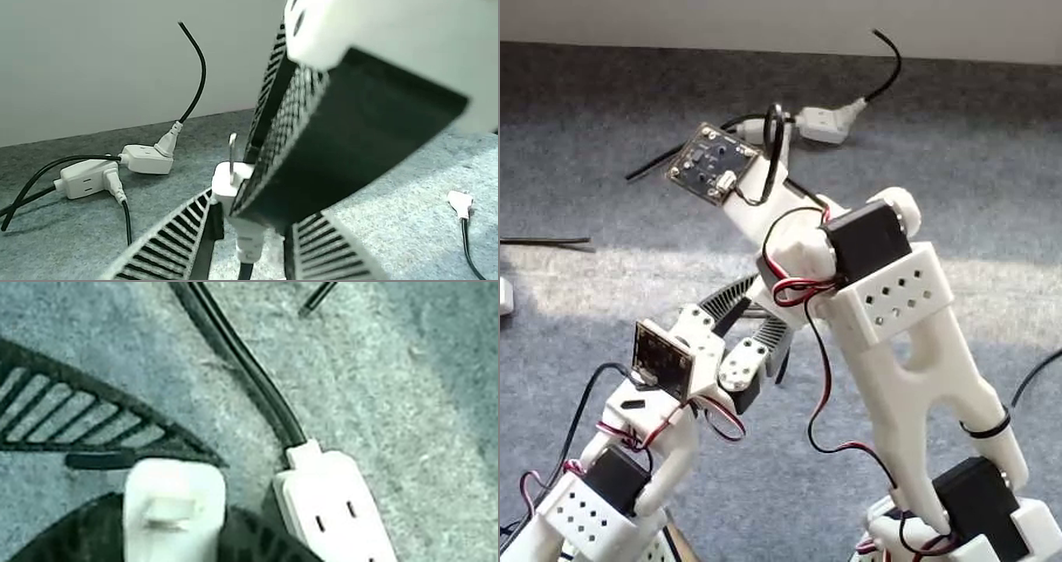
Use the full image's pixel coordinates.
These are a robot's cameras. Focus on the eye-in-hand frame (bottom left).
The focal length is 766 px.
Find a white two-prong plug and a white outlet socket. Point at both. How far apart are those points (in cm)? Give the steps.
White two-prong plug: at (169, 557), depth ~ 11.0 cm
White outlet socket: at (340, 522), depth ~ 26.0 cm
Gap in the image plane ~ 5.3 cm
Depth gap = 26.0 - 11.0 = 15.0 cm
Straight-line distance = sqrt(gap in the image plane**2 + depth gap**2) = sqrt(5.3**2 + 15.0**2) = 15.9 cm
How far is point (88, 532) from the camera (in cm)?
10.2
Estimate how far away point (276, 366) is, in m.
0.27
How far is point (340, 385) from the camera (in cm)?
27.5
